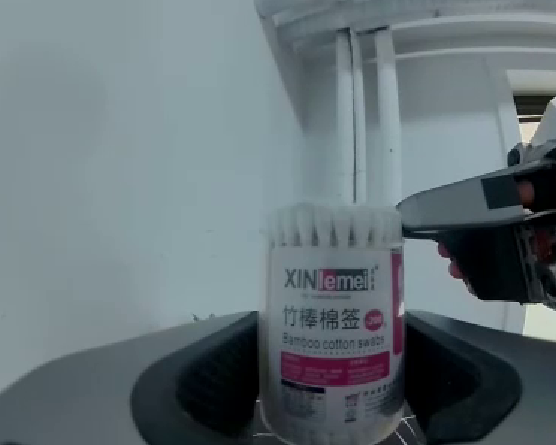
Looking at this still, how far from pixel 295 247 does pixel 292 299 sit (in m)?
0.017

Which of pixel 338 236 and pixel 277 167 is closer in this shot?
pixel 338 236

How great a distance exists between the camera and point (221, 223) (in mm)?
788

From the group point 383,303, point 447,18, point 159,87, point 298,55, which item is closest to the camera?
point 383,303

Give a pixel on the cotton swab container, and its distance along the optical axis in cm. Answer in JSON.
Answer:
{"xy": [331, 318], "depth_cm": 6.4}

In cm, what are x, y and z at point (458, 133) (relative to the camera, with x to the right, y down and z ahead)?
(88.2, -44.4, 84.4)

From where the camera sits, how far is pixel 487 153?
0.771m

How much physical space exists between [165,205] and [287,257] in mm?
621

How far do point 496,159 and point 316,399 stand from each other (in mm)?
1295

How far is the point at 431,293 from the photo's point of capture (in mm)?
933

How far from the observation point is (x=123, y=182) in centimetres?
50.5

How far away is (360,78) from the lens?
90.4 cm

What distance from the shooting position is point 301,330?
6.7 centimetres

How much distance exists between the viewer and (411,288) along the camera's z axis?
0.981m

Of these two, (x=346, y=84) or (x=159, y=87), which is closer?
(x=159, y=87)

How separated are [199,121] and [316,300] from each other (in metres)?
0.752

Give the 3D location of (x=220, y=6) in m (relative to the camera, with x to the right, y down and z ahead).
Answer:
(-0.266, -0.805, 0.660)

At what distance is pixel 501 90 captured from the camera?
693 millimetres
